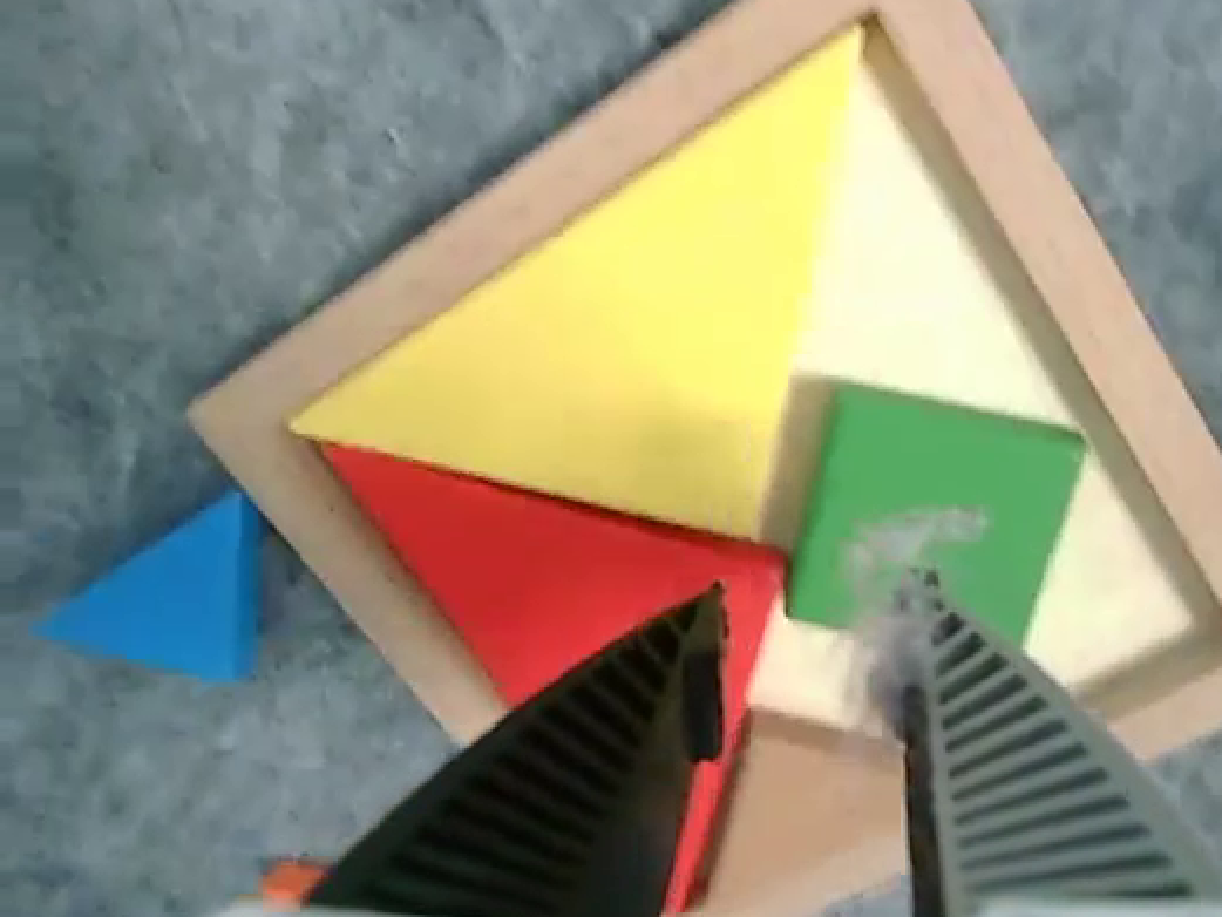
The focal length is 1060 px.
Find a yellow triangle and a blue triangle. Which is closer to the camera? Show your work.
Yellow triangle: pixel (636, 348), depth ~ 14.4 cm
Blue triangle: pixel (177, 599), depth ~ 16.4 cm
Comparison: 14.4 < 16.4
Closer: yellow triangle
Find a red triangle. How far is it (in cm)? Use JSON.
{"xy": [528, 568], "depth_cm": 15.7}
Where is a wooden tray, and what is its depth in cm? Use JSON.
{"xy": [1108, 348], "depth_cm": 14.0}
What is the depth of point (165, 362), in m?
0.161
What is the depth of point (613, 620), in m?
0.159
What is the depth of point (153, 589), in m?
0.164
